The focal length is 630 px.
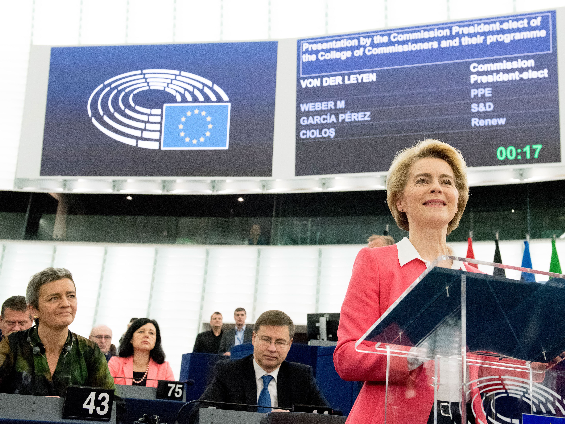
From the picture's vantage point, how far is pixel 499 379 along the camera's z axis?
1037mm

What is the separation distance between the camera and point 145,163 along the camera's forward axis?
33.5ft

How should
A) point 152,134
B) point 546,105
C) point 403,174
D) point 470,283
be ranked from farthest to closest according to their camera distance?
point 152,134, point 546,105, point 403,174, point 470,283

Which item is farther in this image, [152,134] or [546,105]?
[152,134]

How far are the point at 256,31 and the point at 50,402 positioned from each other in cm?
1019

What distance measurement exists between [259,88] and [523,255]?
4724 millimetres

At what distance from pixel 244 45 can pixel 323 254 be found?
369 centimetres

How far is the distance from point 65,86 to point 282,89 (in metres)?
3.78

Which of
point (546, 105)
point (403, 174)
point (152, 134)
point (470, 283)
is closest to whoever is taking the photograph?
point (470, 283)

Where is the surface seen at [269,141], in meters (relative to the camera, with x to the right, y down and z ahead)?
(-0.20, -1.10, 9.78)

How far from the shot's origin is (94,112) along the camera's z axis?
10.5 metres

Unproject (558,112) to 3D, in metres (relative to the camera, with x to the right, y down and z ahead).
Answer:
(3.64, -1.31, 8.18)

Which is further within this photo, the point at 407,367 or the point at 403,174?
the point at 403,174

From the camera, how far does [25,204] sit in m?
11.9

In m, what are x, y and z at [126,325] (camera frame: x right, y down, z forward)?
(-2.77, 2.01, 11.20)

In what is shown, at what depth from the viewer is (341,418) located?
2.24 metres

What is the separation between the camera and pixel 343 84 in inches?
371

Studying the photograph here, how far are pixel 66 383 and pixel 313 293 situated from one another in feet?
26.2

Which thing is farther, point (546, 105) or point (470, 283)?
point (546, 105)

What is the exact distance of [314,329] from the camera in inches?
273

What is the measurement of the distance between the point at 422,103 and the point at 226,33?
4.38 m

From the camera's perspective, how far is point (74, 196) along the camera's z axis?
11.9 meters

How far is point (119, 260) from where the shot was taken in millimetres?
11489
